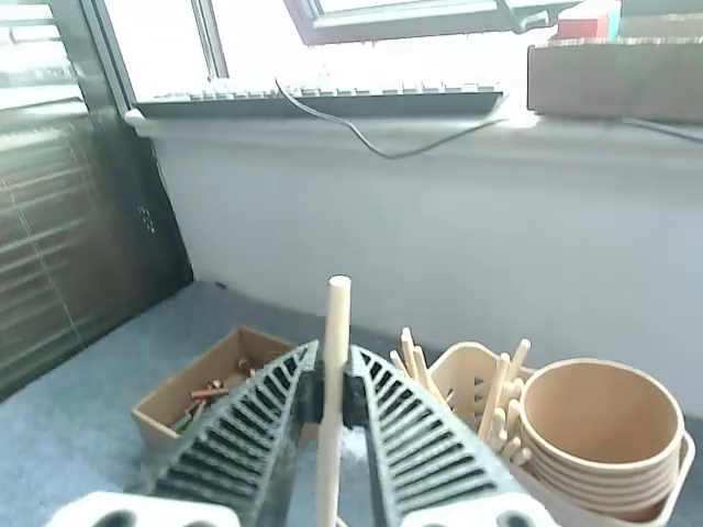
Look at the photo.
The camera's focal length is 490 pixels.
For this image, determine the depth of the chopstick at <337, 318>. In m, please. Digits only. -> 0.123
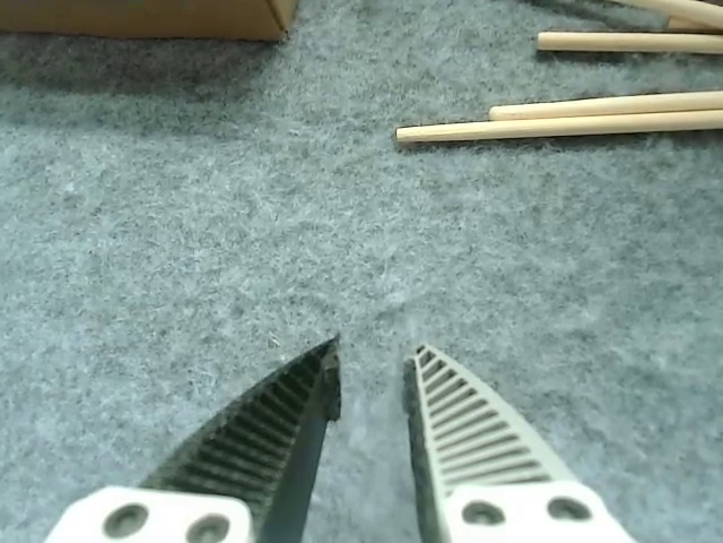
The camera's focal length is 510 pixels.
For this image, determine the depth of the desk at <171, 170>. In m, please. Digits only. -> 0.187
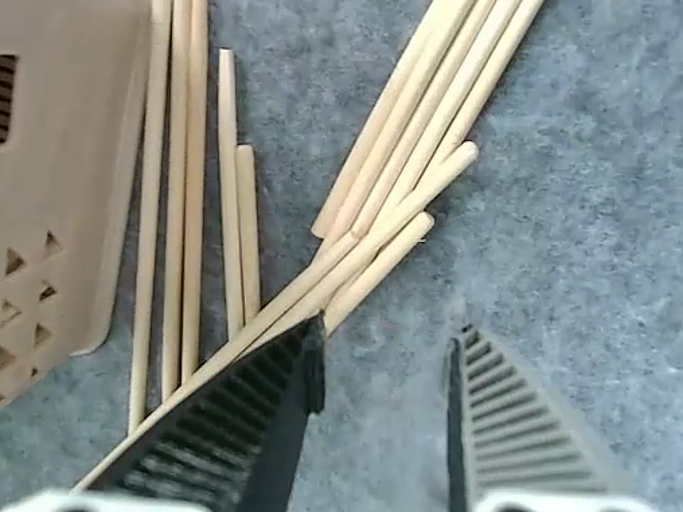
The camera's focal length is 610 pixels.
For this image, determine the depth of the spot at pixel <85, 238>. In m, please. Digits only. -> 0.197
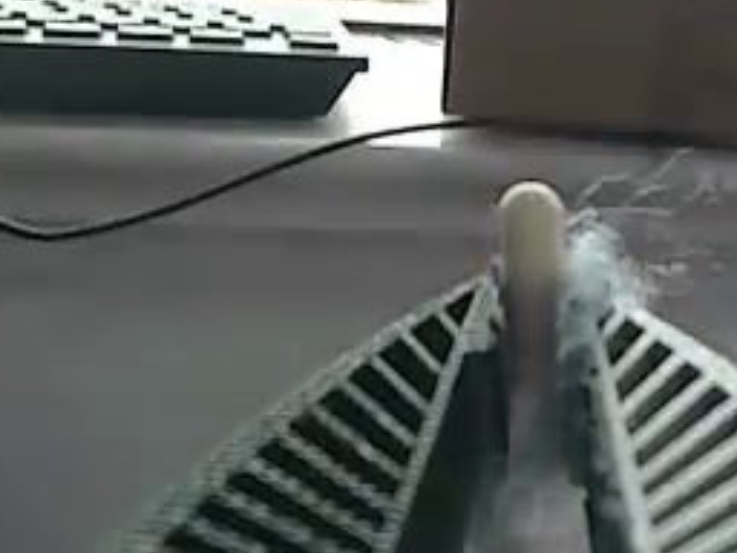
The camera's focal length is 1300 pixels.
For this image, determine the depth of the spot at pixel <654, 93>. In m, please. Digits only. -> 0.366
